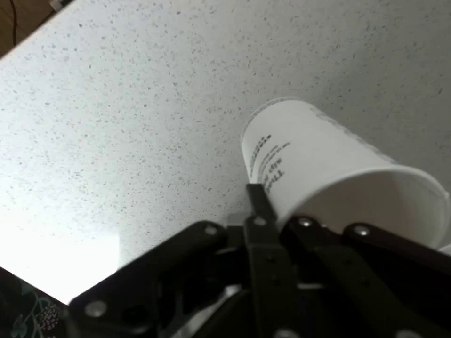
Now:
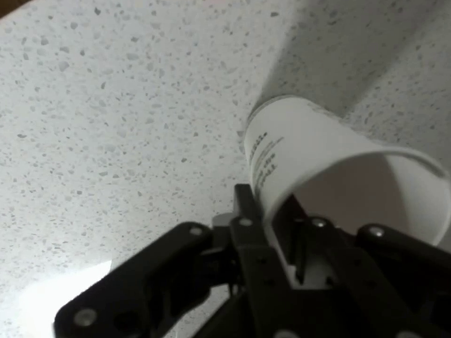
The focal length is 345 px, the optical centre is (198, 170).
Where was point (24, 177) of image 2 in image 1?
[55, 130]
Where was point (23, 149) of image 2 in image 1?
[52, 112]
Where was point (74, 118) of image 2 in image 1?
[79, 89]
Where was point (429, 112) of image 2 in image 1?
[286, 54]
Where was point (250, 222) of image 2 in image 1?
on the gripper
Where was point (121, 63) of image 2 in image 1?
[101, 52]
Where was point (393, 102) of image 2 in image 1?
[262, 52]
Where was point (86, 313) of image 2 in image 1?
on the gripper
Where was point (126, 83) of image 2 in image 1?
[105, 63]
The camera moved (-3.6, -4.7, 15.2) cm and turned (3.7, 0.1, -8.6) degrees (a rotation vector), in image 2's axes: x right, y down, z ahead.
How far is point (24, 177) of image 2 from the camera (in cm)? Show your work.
In image 1: (55, 130)
Lens distortion: small
With the camera's turn undone = (55, 130) rotated by (-3.7, -0.1, 8.6) degrees = (61, 132)
Disparity in y = 132 - 177 = -45 px
Pixels from centre = 132 - 170 = -38 px
Depth = (focal length * move down - pixels from centre * move ahead) / disparity = (345 * (-4.7) - (-38) * 15.2) / (-45) = (-1621.5 - (-577.6)) / (-45) = -1043.9 / (-45) = 23.2 cm
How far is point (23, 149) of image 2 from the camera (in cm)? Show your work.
In image 1: (52, 112)
Lens distortion: small
With the camera's turn undone = (52, 112) rotated by (-3.7, -0.1, 8.6) degrees = (61, 114)
Disparity in x = 61 - 23 = 38 px
Pixels from centre = 61 - 198 = -137 px
Depth = (focal length * move right - pixels from centre * move ahead) / disparity = (345 * (-3.6) - (-137) * 15.2) / 38 = (-1242 - (-2082.4)) / 38 = 840.4 / 38 = 22.1 cm
